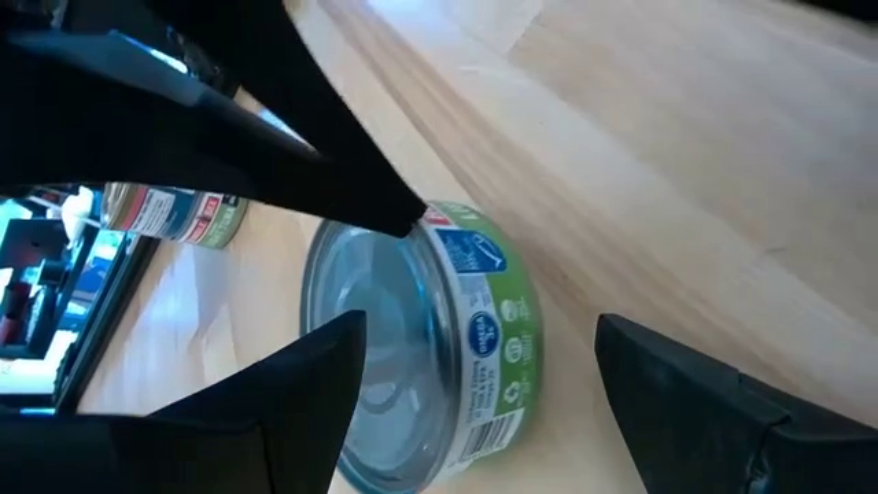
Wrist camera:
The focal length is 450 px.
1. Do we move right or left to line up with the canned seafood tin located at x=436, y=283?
Left.
